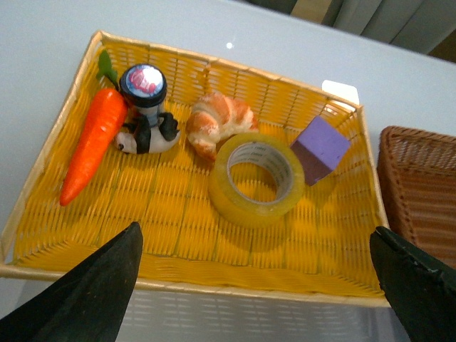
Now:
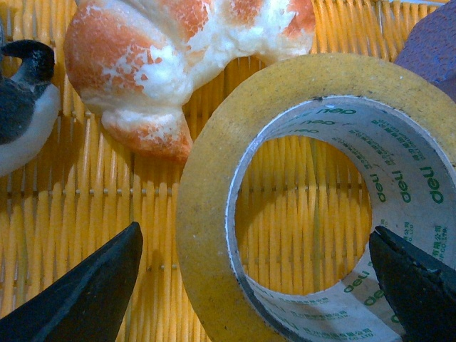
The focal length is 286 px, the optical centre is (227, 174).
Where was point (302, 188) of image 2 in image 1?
[252, 180]
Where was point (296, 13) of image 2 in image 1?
[252, 124]
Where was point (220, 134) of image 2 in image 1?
[229, 145]
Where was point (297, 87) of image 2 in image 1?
[249, 139]
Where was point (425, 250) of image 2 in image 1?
[284, 191]
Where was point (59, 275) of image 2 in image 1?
[164, 190]
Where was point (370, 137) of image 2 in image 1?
[272, 160]
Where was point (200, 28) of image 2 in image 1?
[226, 123]
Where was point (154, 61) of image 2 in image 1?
[213, 128]
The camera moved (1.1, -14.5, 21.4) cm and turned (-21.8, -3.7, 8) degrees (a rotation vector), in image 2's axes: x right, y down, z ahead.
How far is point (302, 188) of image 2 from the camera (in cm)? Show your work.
Match in image 1: (252, 180)
Lens distortion: small
Without the rotation = (252, 180) rotated by (21.8, 3.7, -8) degrees = (266, 61)
Parallax in y = 61 − 188 = -127 px
Pixels from centre = 61 − 174 = -113 px
Depth = (focal length × move down − pixels from centre × move ahead) ÷ parallax = (286 × (-14.5) − (-113) × 21.4) ÷ (-127) = (-4147 − (-2418.2)) ÷ (-127) = -1728.8 ÷ (-127) = 13.6 cm
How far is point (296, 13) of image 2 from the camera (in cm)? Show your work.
Match in image 1: (252, 124)
Lens distortion: small
Without the rotation = (252, 124) rotated by (21.8, 3.7, -8) degrees = (259, -9)
Parallax in x = 259 − 296 = -37 px
Pixels from centre = 259 − 227 = 32 px
Depth = (focal length × move right − pixels from centre × move ahead) ÷ parallax = (286 × 1.1 − 32 × 21.4) ÷ (-37) = (314.6 − 684.8) ÷ (-37) = -370.2 ÷ (-37) = 10.0 cm
